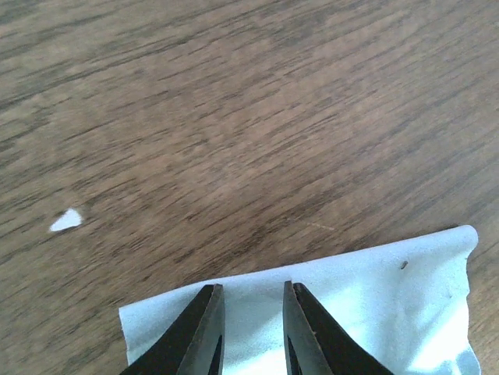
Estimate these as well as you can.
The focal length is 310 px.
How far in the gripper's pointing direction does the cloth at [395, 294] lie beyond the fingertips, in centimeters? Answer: ~1.8 cm
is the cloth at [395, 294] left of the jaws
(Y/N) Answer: N
